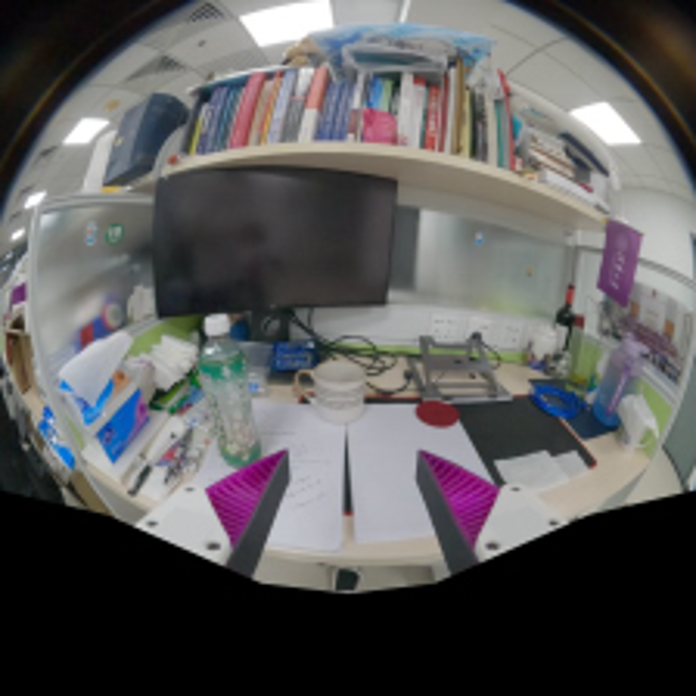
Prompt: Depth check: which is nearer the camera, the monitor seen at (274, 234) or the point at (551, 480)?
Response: The point at (551, 480).

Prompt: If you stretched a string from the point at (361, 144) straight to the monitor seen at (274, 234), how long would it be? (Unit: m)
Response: Approximately 0.262 m.

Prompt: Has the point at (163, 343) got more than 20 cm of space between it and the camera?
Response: Yep.

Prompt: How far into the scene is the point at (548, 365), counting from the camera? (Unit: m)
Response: 0.648 m from the camera.

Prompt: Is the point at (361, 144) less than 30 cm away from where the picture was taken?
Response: Nope.

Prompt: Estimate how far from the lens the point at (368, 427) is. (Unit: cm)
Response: 46.0 cm.

